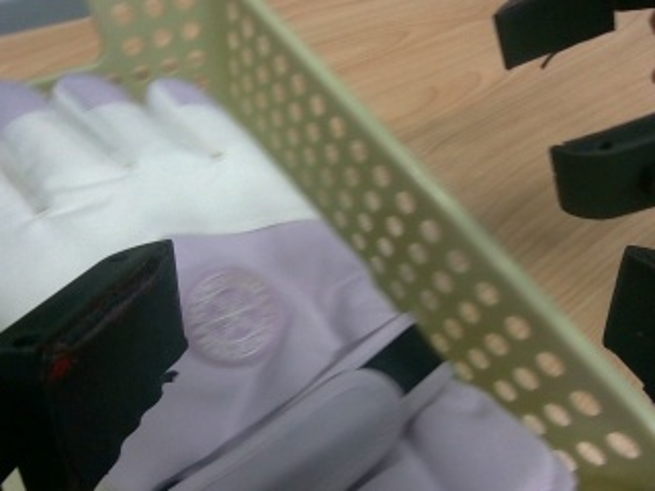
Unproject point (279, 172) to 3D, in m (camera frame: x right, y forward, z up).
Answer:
(-0.018, 0.171, 0.028)

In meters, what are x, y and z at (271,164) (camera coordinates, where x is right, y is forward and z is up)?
(-0.021, 0.172, 0.031)

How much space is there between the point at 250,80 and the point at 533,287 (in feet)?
0.558

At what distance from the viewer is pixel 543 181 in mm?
275

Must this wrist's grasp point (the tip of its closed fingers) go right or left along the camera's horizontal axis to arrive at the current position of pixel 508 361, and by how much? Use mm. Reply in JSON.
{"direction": "right", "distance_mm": 49}

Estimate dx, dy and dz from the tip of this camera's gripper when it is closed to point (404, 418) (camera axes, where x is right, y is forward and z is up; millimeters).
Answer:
(7, 17, -43)

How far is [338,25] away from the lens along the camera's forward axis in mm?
338

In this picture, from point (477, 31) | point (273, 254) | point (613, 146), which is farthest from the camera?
point (477, 31)

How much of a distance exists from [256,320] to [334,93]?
0.311 ft

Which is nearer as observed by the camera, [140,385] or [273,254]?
[140,385]

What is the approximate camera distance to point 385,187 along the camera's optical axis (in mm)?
173

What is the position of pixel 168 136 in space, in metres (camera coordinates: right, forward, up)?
(-0.059, 0.168, 0.041)

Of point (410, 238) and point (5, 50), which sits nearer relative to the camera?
point (410, 238)

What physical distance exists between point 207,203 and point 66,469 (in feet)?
0.350

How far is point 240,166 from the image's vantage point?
0.166 meters

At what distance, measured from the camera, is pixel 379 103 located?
297 mm

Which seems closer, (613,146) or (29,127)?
(613,146)

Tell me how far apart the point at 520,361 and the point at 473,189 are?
14.0 cm

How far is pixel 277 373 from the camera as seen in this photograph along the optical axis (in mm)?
139

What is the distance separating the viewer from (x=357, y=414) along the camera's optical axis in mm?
124

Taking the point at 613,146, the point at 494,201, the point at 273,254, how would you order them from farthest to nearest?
the point at 494,201, the point at 273,254, the point at 613,146

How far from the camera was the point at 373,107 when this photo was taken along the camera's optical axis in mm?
295

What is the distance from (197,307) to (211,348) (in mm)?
13

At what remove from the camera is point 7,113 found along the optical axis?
16.5 centimetres

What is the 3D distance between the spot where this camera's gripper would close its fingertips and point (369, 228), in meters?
0.083

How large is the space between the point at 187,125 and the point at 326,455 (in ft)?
0.426

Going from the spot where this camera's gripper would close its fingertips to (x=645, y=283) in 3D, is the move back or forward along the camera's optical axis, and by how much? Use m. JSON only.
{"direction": "back", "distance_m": 0.037}
